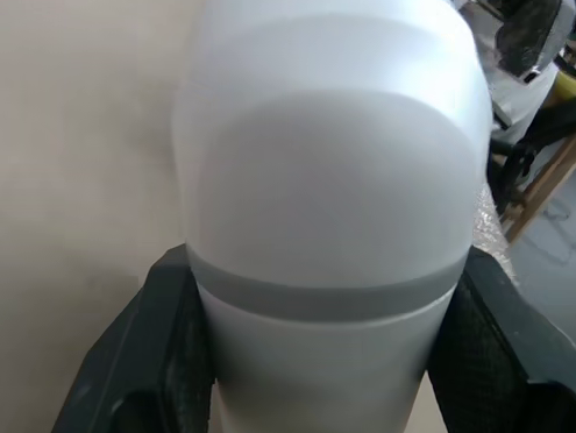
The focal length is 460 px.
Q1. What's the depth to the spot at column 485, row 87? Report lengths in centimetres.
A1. It's roughly 6.6 cm from the lens.

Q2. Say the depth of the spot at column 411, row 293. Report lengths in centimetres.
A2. Somewhere near 6.3 cm.

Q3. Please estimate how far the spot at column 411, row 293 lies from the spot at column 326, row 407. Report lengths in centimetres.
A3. Around 2.5 cm.

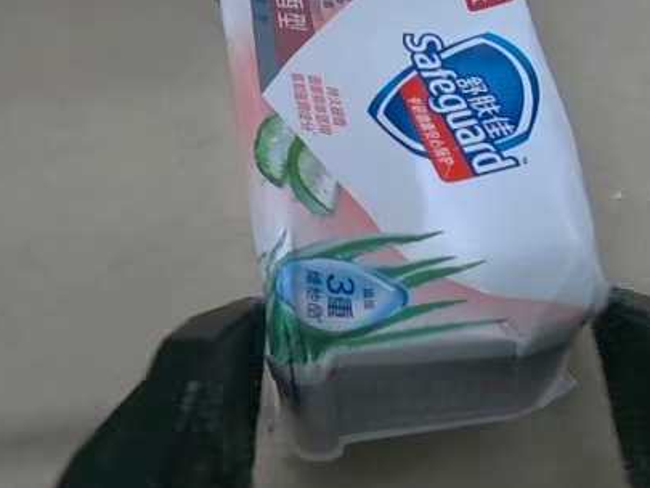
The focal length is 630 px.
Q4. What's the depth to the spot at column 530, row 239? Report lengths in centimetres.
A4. It's roughly 9.1 cm from the lens.

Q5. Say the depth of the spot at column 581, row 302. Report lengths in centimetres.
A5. Somewhere near 8.9 cm.

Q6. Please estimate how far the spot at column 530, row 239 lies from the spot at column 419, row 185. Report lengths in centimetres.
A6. Around 1.9 cm.

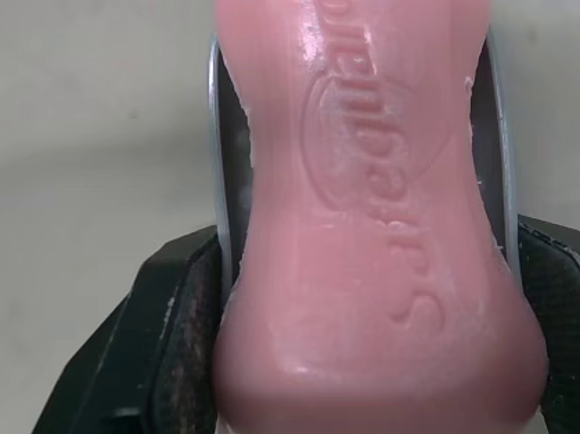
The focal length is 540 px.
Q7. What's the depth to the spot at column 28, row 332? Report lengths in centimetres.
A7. It's roughly 12.0 cm from the lens.

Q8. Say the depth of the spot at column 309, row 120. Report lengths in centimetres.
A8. Somewhere near 7.9 cm.

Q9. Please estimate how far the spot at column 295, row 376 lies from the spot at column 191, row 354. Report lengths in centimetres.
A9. Around 1.5 cm.

